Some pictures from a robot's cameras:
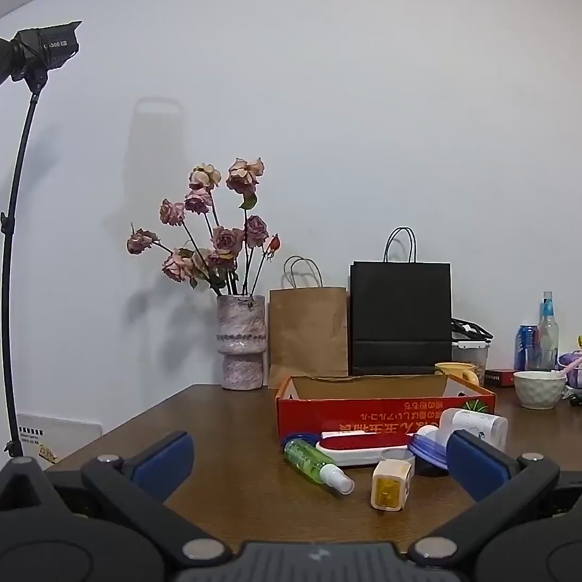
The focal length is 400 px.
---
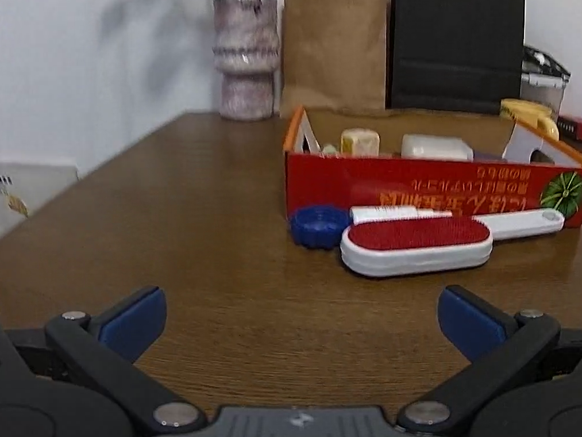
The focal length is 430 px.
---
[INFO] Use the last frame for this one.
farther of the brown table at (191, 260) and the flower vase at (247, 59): The flower vase
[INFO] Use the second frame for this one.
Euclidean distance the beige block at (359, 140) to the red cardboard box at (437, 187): 19.0 cm
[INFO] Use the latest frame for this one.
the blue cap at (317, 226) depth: 36.7 cm
